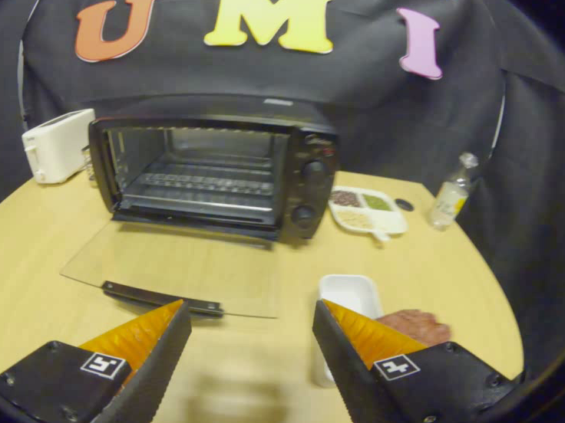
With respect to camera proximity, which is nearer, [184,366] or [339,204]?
[184,366]

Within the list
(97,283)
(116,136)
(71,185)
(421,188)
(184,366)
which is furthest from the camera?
(421,188)

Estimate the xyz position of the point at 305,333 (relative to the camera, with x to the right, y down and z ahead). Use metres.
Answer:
(0.030, 0.163, 0.254)

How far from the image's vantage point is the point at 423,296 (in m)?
0.314

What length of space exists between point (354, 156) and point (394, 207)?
285 mm

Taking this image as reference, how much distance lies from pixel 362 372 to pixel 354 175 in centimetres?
62.4

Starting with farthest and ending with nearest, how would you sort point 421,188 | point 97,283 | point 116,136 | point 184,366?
point 421,188 → point 116,136 → point 97,283 → point 184,366

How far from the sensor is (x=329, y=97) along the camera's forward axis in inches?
24.06

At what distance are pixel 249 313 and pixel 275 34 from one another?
73.0cm

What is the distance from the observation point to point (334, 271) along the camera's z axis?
1.152 ft

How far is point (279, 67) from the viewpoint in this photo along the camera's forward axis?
557 millimetres

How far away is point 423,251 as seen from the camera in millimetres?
413

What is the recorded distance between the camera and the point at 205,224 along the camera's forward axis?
35.8cm

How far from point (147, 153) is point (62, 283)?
12.34 inches

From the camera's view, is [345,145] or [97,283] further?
[345,145]

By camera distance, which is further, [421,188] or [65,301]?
[421,188]

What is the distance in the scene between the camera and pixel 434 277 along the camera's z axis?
1.155 feet

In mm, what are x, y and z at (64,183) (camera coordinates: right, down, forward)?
(-554, -83, 445)

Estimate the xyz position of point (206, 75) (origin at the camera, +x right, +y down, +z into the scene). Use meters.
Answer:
(-0.193, -0.424, 0.547)

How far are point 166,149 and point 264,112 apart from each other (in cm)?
29.8

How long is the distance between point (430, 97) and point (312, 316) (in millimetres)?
782

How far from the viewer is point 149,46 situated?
0.464 meters

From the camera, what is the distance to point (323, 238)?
0.415 m
